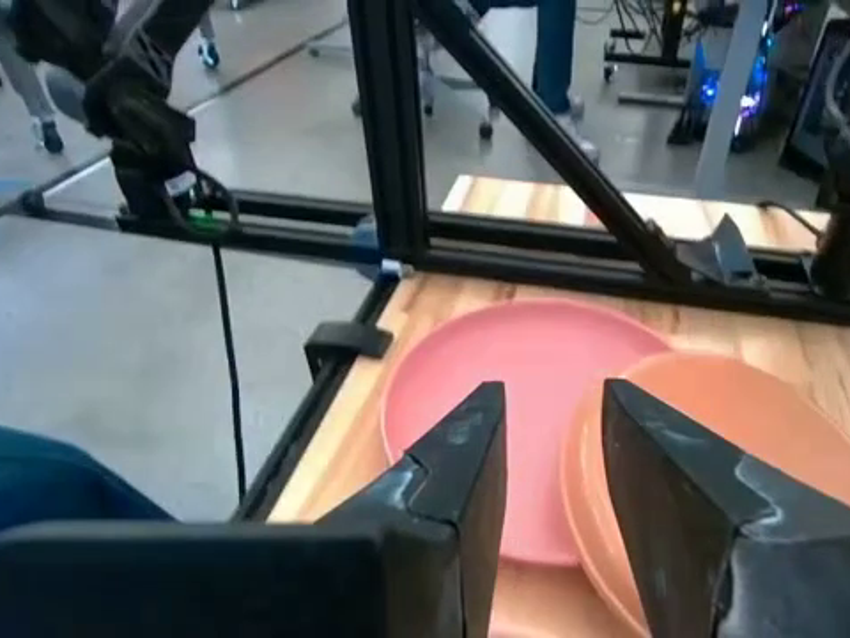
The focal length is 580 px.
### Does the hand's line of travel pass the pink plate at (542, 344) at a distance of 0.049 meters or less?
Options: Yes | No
No

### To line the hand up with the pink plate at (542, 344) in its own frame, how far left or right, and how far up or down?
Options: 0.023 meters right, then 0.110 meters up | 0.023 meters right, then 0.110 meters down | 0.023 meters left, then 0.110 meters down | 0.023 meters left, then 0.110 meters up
0.023 meters right, then 0.110 meters down

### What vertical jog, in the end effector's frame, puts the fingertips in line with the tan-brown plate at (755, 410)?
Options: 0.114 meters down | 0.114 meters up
0.114 meters down

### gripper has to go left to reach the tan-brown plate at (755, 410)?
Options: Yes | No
No

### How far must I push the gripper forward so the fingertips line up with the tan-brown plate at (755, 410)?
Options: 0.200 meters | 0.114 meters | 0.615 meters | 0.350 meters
0.200 meters

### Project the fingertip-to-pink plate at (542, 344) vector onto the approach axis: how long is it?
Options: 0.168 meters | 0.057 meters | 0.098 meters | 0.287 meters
0.287 meters

